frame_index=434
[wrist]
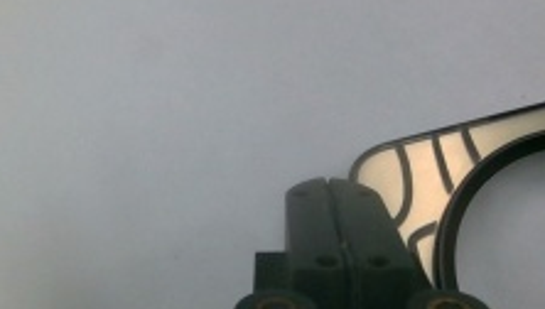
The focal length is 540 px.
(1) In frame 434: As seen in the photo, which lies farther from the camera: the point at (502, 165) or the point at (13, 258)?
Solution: The more distant is the point at (13, 258).
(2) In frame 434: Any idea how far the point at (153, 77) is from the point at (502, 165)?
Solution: ~9.1 cm
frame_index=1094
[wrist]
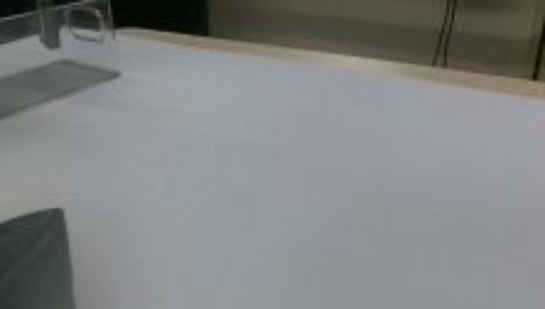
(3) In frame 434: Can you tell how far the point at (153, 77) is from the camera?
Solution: Close to 14.5 cm.
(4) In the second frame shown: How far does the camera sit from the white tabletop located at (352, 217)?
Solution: About 27.4 cm from the camera.
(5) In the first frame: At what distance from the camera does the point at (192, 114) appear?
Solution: It's 13.7 cm away.
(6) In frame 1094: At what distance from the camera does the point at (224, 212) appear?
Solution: 28.6 cm or so.
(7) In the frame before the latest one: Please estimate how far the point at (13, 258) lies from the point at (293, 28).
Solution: The distance is about 9.2 cm.
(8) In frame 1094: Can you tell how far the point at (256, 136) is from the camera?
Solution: That's 37.5 cm.
